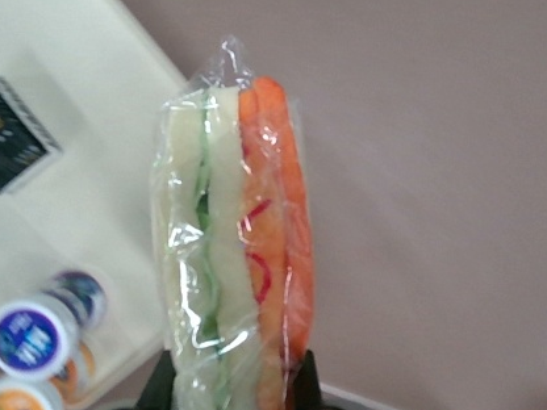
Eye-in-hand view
Does the spot at (149, 168) sit beyond the 20 cm mark from the camera? Reply YES or NO.
YES

Tell me the distance from the viewpoint to the spot at (76, 24). Use cm. Tell me briefly.
It's roughly 38.6 cm from the lens.

Where in the image can you see a sandwich?
(234, 276)

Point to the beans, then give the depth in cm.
I don't see the beans anywhere in the frame.

